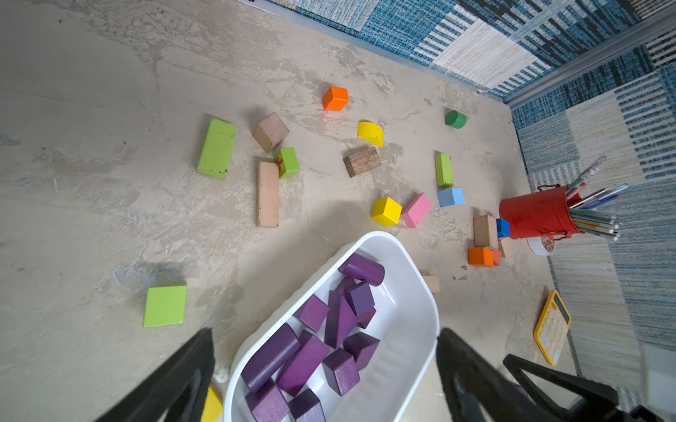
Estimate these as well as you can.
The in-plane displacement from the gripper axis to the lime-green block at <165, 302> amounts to 138 millimeters to the left and 74 millimeters down.
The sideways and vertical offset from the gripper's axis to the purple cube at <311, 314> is 17 millimeters to the left and 129 millimeters down.
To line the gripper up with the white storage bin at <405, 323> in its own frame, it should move 110 millimeters to the right and 200 millimeters down.
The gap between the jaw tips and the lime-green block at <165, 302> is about 177 millimeters.
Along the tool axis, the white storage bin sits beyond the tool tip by 162 millimeters.
